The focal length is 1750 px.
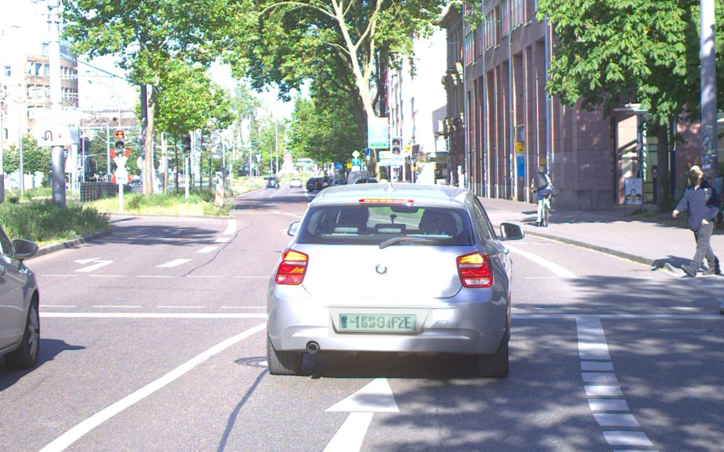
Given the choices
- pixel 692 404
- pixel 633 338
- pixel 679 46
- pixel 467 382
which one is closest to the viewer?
pixel 692 404

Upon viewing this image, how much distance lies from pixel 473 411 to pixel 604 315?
772cm

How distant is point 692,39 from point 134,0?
30.8m

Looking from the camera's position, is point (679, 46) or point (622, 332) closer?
point (622, 332)

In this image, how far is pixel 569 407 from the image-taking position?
11.6 metres

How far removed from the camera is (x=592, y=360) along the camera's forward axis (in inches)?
559

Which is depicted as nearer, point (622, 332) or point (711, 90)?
point (622, 332)

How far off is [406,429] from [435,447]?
0.79 metres

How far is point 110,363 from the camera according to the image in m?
13.9

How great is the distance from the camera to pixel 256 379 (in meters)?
13.0

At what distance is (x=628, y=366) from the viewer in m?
13.7

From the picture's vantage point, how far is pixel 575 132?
73.1 m

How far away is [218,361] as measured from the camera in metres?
13.9

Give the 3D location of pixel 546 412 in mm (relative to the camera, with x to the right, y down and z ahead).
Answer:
(1206, 1218, 11475)

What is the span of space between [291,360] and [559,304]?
27.1 feet

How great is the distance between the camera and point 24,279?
12.4 m

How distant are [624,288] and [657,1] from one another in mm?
21020

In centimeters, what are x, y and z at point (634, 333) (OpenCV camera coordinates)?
(263, 103, 1686)

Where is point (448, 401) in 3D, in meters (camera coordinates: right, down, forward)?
(0.59, 1.18, 11.90)

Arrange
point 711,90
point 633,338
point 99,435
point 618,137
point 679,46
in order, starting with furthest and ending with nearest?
point 618,137, point 711,90, point 679,46, point 633,338, point 99,435

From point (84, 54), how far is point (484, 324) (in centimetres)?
6472

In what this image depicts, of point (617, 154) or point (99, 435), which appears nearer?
point (99, 435)

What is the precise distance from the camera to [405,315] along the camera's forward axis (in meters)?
12.1
